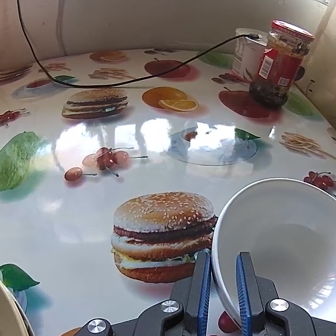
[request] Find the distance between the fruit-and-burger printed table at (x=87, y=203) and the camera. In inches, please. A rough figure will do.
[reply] The fruit-and-burger printed table at (x=87, y=203) sits about 8 inches away.
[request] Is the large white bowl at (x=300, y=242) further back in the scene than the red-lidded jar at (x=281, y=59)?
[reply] No
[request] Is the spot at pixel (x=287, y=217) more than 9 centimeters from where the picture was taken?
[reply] Yes
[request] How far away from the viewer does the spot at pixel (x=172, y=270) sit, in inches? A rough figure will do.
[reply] Estimated at 7 inches.
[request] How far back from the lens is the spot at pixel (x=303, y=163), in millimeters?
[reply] Maybe 259 millimeters.
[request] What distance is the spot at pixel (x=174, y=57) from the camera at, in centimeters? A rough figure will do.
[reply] 45 centimeters or so.
